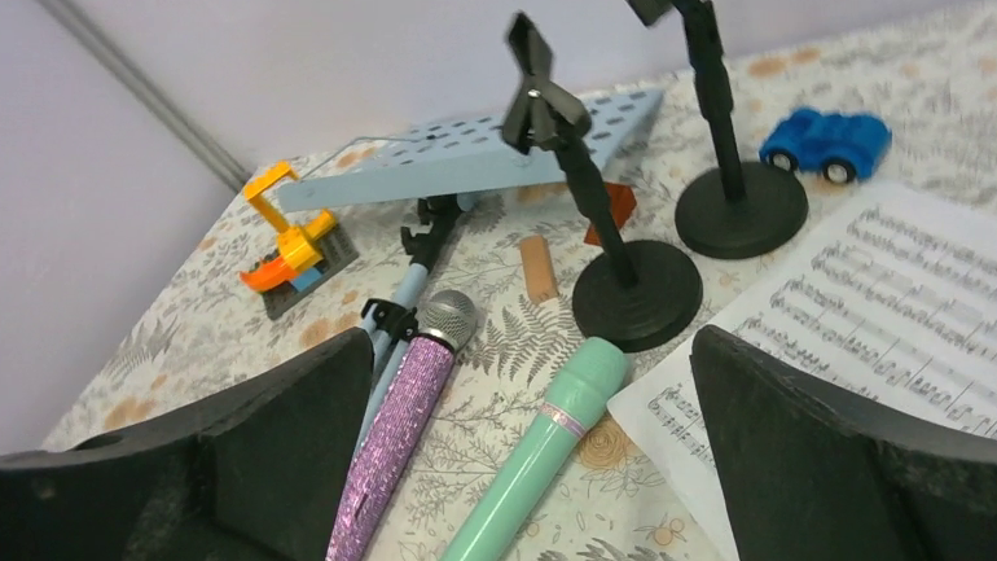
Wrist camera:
<question>Could you tell me how far to the left or right the pale blue perforated rack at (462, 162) is from the fingers, in centimeters? A rough figure will do.</question>
<answer>7 cm to the left.</answer>
<question>how far left-right is the purple glitter microphone at (447, 315) relative to the hand
I need it in centimeters. A rough figure will do.</question>
<answer>8 cm to the left or so.</answer>
<question>Is the black round-based mic holder at (633, 315) right of the gripper or left of it?</question>
<answer>Right, as far as I can tell.</answer>
<question>The gripper must shift which way to line up with the sheet music, left or right?</question>
<answer>Hmm, right.</answer>
<question>Forward gap along the approach axis between gripper tips and the purple glitter microphone at (447, 315), in centimeters? A rough figure will do.</question>
<answer>That'd be 20 cm.</answer>
<question>The blue toy car: left or right of the hand?</question>
<answer>Right, no doubt.</answer>
<question>Is the mint-green microphone at (588, 380) less than 10 cm away from the gripper tips or not? Reply YES or NO.</question>
<answer>NO.</answer>
